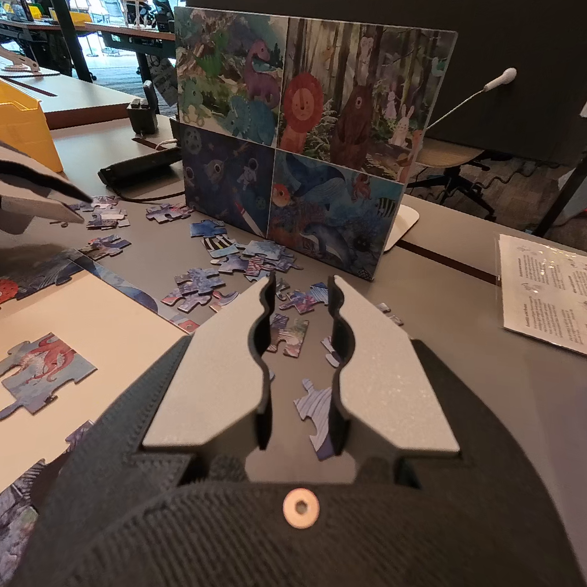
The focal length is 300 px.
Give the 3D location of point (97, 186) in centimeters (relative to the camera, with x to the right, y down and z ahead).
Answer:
(-31.4, -17.1, 49.2)

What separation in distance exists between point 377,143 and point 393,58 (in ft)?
0.206

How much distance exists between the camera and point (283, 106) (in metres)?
0.317

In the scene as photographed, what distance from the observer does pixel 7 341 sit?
0.260 meters

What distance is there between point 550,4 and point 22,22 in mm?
4733

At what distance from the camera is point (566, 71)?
0.233 meters

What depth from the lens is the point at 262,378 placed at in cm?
7.8

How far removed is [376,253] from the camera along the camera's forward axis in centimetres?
32.6

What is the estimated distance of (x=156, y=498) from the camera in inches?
2.12

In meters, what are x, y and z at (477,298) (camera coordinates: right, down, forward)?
(0.211, 0.006, 0.332)

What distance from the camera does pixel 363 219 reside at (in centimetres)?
32.0

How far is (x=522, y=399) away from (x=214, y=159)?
1.386 feet

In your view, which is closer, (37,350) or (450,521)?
(450,521)

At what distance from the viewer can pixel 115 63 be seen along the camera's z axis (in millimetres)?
4700

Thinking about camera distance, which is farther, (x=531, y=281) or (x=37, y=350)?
(x=531, y=281)

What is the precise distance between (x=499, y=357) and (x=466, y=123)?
0.218 metres

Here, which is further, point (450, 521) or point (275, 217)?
point (275, 217)

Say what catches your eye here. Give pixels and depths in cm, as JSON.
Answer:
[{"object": "printed sheet", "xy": [568, 295], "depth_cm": 34.2}, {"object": "yellow bin", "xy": [0, 123], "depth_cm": 44.0}, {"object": "picture box", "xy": [294, 135], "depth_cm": 32.4}]
